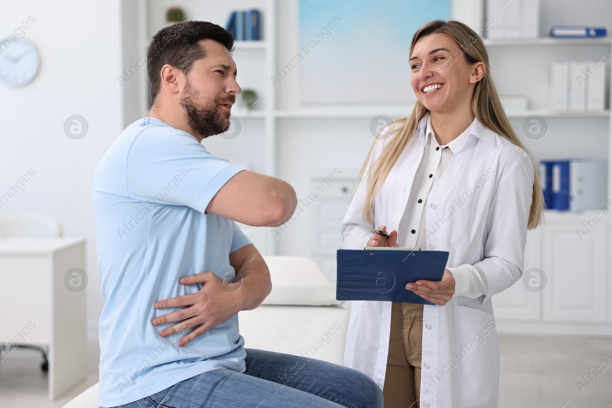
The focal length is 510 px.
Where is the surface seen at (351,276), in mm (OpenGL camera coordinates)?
(103, -163, -1143)

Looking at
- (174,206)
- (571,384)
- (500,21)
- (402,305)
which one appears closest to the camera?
(174,206)

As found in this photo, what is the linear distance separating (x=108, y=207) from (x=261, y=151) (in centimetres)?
272

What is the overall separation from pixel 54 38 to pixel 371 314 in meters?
3.08

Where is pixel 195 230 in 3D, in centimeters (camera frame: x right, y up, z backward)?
(-22, -5, -101)

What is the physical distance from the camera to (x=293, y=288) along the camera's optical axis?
7.54ft

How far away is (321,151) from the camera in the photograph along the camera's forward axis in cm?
371

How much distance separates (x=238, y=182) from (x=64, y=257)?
6.15 ft

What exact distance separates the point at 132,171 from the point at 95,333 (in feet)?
9.31

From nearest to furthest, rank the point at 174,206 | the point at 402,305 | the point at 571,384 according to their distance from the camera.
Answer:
the point at 174,206 → the point at 402,305 → the point at 571,384

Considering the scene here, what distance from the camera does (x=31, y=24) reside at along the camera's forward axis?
3.39 m

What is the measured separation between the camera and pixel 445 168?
1.37 metres

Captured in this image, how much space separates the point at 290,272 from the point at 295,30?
6.40ft

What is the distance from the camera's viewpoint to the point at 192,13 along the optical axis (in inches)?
144

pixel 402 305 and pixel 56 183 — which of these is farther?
pixel 56 183

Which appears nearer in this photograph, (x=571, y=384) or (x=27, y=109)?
(x=571, y=384)

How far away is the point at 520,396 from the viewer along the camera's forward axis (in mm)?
2459

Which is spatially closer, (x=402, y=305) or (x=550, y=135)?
(x=402, y=305)

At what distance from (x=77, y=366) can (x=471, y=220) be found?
218 centimetres

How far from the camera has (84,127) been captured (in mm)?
3377

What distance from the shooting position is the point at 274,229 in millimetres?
3572

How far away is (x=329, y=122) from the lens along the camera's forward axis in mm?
3676

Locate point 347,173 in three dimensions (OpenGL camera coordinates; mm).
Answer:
(292, 215, -3592)
